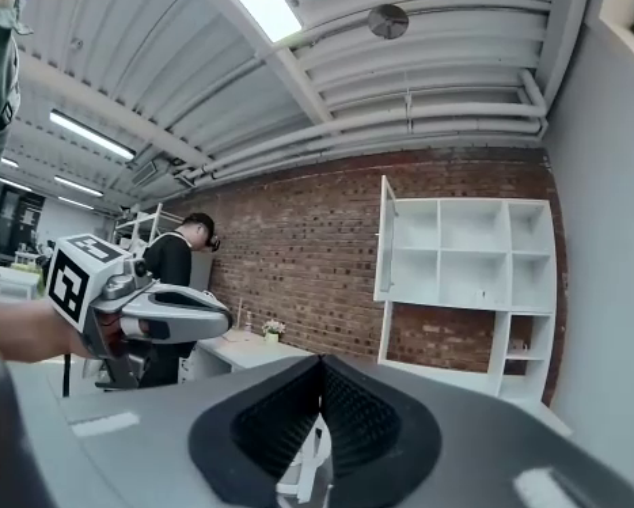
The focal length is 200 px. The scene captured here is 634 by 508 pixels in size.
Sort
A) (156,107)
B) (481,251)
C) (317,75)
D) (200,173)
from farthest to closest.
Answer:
(200,173), (156,107), (317,75), (481,251)

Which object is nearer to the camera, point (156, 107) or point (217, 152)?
point (156, 107)

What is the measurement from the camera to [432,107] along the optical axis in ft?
3.567

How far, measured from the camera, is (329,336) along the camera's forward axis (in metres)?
1.593

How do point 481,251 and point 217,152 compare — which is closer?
point 481,251

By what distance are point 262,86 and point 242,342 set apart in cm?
219.9

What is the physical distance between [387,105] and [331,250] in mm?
1377

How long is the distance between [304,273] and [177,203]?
309.0 centimetres

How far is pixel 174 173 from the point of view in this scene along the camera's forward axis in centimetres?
261.3

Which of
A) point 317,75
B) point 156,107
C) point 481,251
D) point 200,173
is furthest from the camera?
point 200,173

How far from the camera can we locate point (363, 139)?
1503mm

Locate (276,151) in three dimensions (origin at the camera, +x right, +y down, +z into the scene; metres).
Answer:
(-0.403, -1.007, 1.885)

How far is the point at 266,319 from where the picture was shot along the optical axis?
75.04 inches

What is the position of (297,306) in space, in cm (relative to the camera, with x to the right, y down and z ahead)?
(-17.0, 46.3, 177.8)

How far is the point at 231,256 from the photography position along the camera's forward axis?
2305mm

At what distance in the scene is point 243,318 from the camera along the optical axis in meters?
2.046

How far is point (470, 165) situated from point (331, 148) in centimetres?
117.1

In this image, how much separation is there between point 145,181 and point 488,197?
15.243 ft

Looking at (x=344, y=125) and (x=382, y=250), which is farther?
(x=344, y=125)

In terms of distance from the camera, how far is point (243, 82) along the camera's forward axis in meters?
1.434

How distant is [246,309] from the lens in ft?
6.724

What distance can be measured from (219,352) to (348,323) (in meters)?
0.973

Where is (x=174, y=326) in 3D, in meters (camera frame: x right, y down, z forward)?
(-0.131, 0.066, 0.161)
